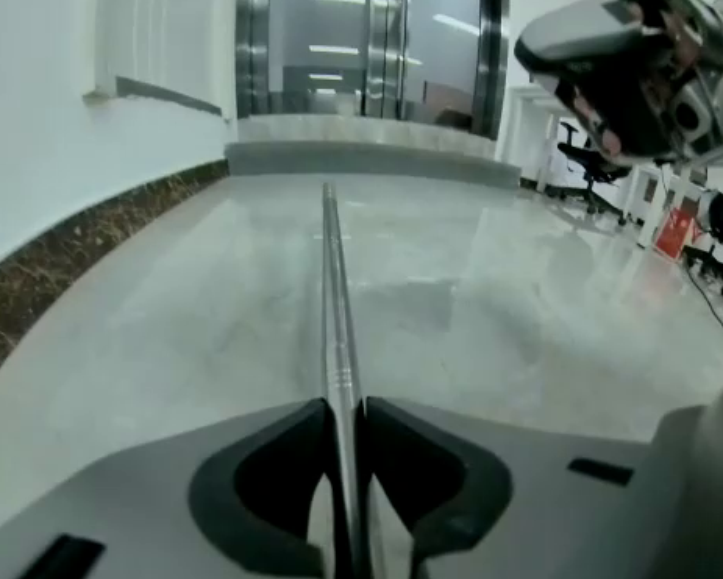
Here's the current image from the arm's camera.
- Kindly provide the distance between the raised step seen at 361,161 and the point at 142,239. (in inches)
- 45.8 in
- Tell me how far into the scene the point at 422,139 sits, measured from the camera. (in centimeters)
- 157.4 cm
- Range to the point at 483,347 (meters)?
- 0.223 m
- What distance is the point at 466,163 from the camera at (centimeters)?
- 140.2 cm
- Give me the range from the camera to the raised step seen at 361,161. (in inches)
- 48.6 in
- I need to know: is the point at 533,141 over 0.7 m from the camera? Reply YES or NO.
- YES
